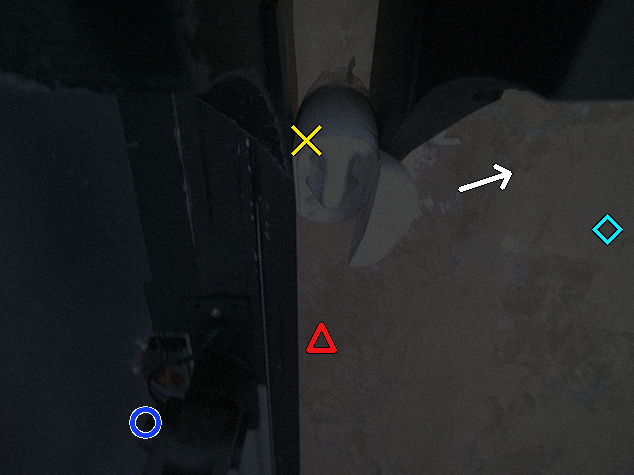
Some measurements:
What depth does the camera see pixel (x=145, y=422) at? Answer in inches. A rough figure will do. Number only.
13
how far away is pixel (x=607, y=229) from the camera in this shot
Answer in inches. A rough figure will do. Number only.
14
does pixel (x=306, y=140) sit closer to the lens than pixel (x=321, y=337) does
Yes.
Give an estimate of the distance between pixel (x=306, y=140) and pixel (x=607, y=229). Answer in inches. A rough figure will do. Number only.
15
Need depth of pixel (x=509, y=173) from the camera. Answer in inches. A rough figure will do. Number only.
13
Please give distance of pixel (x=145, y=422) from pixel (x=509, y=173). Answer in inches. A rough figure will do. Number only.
15
